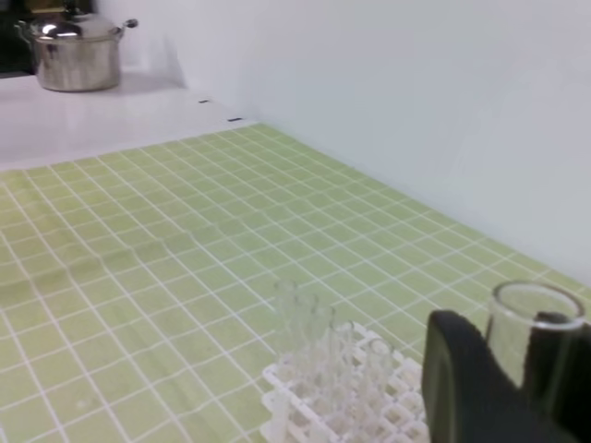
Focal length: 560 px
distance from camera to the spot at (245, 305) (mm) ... 616
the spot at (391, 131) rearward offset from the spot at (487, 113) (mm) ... 149
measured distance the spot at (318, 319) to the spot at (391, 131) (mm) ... 505
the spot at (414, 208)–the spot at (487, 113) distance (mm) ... 175
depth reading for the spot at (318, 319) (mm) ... 466
